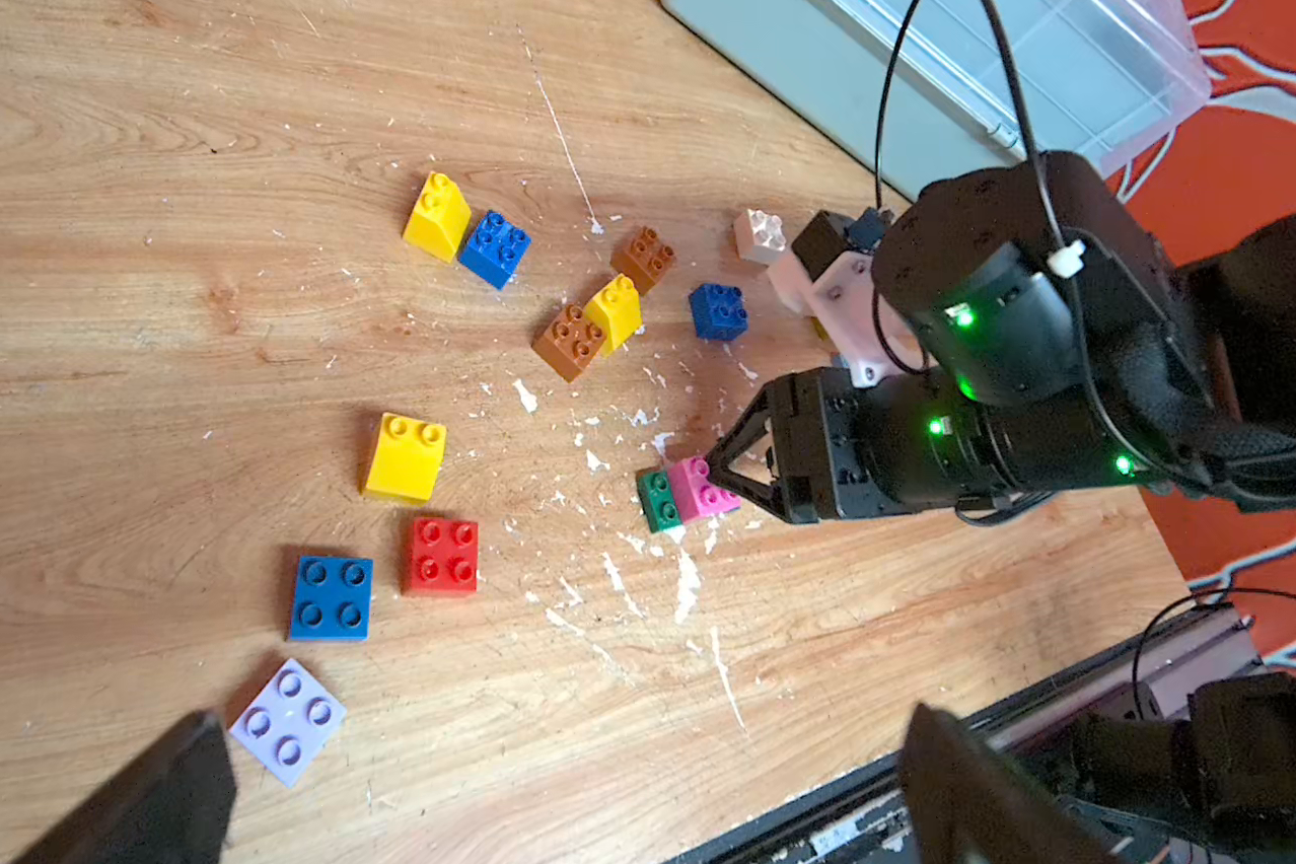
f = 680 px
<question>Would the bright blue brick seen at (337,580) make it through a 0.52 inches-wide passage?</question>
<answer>No</answer>
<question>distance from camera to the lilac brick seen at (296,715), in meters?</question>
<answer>0.271 meters</answer>
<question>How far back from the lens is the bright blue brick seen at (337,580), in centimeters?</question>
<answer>29.7 centimeters</answer>
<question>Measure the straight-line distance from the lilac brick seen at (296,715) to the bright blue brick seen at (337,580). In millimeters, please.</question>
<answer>50 millimeters</answer>
